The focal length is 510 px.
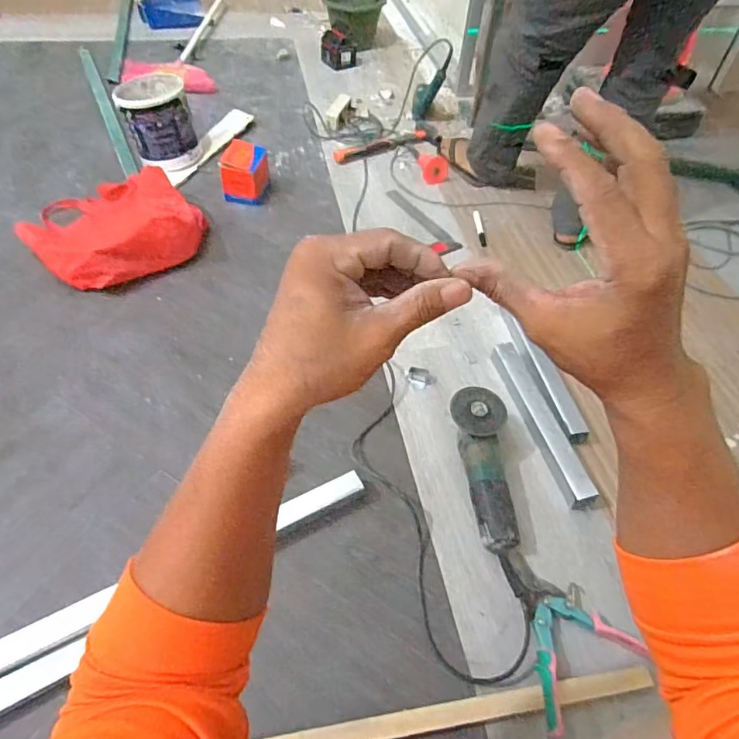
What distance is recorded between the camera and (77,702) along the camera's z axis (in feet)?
1.03

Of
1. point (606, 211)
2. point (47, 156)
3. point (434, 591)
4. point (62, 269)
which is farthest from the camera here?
point (47, 156)

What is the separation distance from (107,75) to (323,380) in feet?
6.50

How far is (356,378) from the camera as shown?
287 millimetres

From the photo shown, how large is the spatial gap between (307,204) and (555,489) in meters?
0.95

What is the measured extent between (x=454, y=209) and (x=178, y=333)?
2.590ft

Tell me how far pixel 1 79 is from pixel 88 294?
3.535ft

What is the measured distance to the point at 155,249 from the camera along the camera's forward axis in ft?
3.58

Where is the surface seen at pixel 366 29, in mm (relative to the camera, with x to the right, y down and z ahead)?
(-13, -1234, 1867)

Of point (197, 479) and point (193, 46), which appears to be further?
point (193, 46)

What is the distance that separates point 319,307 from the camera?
276mm

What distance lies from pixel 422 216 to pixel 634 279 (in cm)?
118.3

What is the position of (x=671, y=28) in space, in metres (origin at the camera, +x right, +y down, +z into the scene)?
(0.585, -0.662, 0.997)

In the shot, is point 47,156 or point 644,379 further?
point 47,156

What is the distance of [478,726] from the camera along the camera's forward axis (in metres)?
0.67

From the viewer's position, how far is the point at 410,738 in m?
0.67

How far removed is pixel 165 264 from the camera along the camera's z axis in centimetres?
112.9

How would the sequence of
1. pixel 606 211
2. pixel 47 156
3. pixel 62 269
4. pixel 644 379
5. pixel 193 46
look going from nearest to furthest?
pixel 606 211 → pixel 644 379 → pixel 62 269 → pixel 47 156 → pixel 193 46

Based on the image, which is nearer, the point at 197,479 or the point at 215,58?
the point at 197,479

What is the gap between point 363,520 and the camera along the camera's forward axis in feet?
2.71

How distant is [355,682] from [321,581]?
140 millimetres

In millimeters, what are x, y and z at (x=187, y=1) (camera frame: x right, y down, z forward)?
(-733, -1484, 2075)

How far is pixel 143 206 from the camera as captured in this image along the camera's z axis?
1.20 meters
